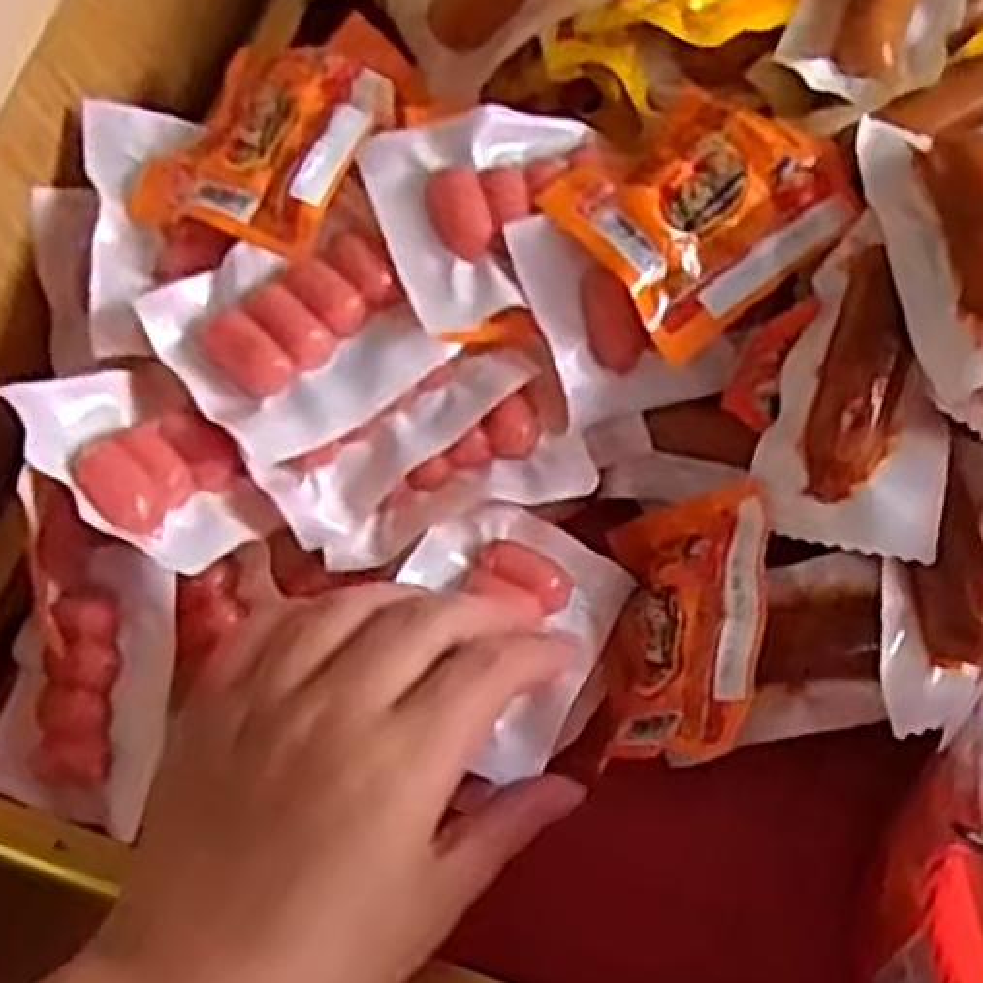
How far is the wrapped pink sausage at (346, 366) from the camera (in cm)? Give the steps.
Opposite edges: (232, 247), (372, 419)
Real span ~ 6.9 cm
Span in the image = sqrt((372 - 232)**2 + (419 - 247)**2) = 222 px
Focal length ~ 1300 px
Depth = focal length * real span / span in the image = 1300 * 6.9 / 222 = 40.4 cm
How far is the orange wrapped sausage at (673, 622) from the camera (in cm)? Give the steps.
Opposite edges: (691, 497), (679, 766)
Real span ~ 8.7 cm
Span in the image = sqrt((691 - 679)**2 + (766 - 497)**2) = 269 px
Depth = focal length * real span / span in the image = 1300 * 8.7 / 269 = 42.0 cm
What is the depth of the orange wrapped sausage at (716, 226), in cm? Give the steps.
Opposite edges: (633, 309), (835, 146)
Real span ~ 8.3 cm
Span in the image = sqrt((835 - 633)**2 + (309 - 146)**2) = 260 px
Depth = focal length * real span / span in the image = 1300 * 8.3 / 260 = 41.5 cm
